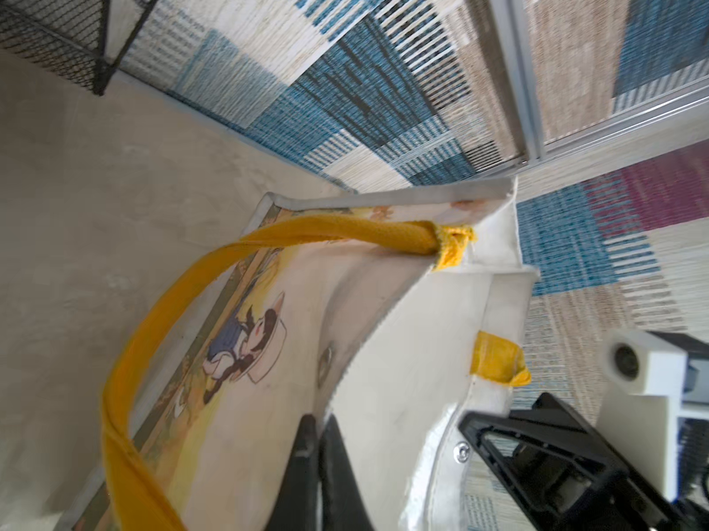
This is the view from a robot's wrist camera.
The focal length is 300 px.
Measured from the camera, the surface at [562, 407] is 25.7 cm away.
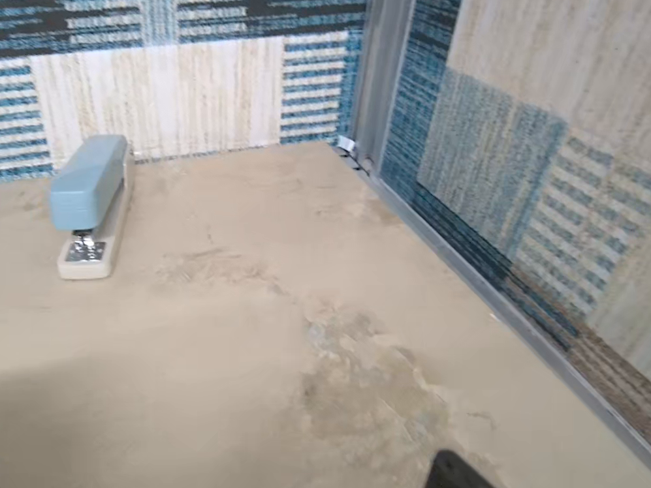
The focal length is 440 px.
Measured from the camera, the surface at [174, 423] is 22.5 cm away.
